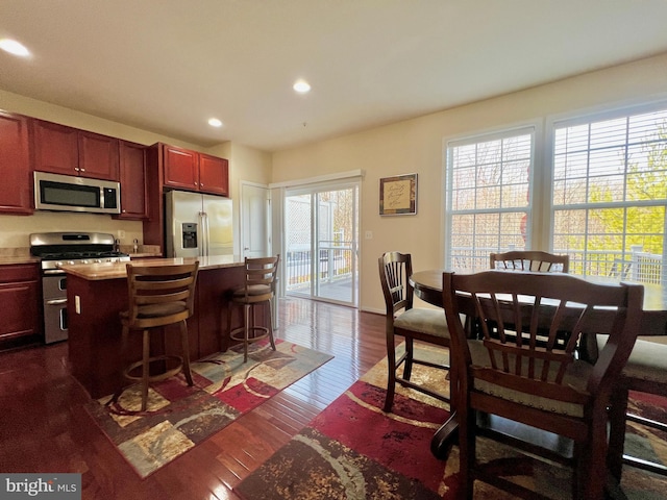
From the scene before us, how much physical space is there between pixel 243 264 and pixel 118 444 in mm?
1504

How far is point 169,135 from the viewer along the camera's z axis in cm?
431

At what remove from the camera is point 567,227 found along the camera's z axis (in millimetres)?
2797

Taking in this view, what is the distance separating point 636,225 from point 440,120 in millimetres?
2191

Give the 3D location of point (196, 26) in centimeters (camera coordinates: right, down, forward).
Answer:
(-102, -166, 205)

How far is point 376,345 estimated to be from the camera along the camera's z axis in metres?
2.84

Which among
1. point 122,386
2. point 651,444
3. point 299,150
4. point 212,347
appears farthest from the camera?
point 299,150

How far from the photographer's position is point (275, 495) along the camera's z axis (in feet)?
3.92

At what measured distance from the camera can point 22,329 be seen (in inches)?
109

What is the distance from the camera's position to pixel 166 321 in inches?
72.3

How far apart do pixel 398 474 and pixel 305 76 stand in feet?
10.3

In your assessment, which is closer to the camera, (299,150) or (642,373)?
(642,373)

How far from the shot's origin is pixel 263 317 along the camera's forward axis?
304cm

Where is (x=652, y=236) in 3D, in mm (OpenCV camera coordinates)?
(2829, -115, 2449)

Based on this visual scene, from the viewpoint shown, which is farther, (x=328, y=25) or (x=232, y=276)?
(x=232, y=276)

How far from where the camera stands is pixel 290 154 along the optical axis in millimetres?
4938

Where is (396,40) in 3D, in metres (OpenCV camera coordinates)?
(0.50, -1.66, 2.19)

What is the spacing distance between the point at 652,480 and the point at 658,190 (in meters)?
2.39

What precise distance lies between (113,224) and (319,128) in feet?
10.4

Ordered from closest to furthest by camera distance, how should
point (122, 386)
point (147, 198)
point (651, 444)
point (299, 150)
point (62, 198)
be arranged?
point (651, 444) < point (122, 386) < point (62, 198) < point (147, 198) < point (299, 150)

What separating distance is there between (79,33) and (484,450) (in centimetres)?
389

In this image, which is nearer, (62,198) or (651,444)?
(651,444)

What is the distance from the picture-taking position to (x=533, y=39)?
2.16m
